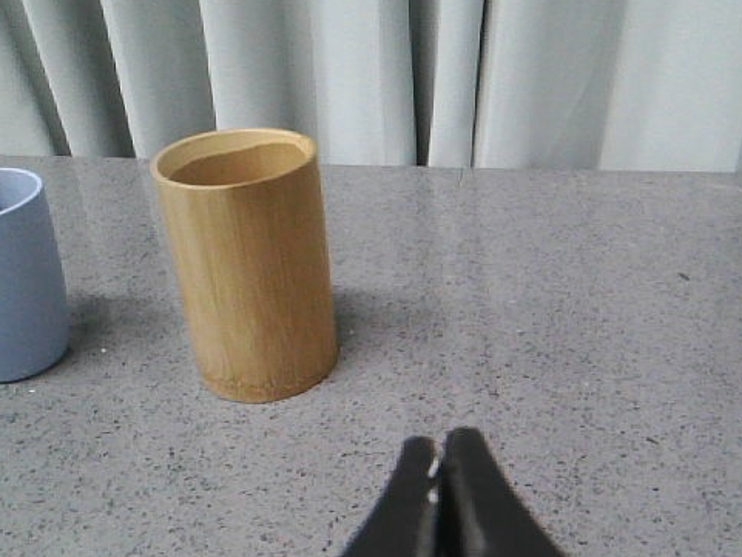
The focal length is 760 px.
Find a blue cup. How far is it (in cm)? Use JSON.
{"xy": [8, 309], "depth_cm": 40.4}
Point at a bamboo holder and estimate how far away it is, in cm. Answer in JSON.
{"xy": [238, 192], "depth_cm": 34.8}
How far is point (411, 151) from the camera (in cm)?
71.5
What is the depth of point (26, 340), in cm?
42.2
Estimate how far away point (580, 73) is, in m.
0.678
